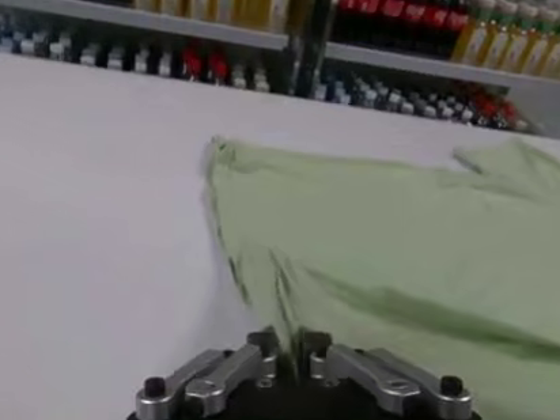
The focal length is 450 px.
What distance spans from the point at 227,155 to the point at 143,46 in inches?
44.24

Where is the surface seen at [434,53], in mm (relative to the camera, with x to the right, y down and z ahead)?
(475, -481, 1424)

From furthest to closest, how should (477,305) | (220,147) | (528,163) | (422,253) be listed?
(528,163), (220,147), (422,253), (477,305)

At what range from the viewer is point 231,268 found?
1.088 feet

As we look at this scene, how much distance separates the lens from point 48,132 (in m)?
0.43

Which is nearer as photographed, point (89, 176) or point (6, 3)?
point (89, 176)

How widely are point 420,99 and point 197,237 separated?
1399mm

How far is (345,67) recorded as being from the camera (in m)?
1.60

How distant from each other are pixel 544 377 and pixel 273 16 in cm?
118.3

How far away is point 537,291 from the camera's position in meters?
0.39

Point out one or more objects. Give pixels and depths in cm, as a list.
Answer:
- cloth [438, 246]: 41.6 cm

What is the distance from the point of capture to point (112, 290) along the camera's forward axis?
0.952 ft

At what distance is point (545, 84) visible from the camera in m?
1.51

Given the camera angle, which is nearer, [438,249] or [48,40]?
[438,249]

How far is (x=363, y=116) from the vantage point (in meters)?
0.66

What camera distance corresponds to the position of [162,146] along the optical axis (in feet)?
1.51

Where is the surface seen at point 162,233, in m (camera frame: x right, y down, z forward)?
(-0.093, 0.018, 0.350)

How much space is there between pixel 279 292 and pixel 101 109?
32.3 cm
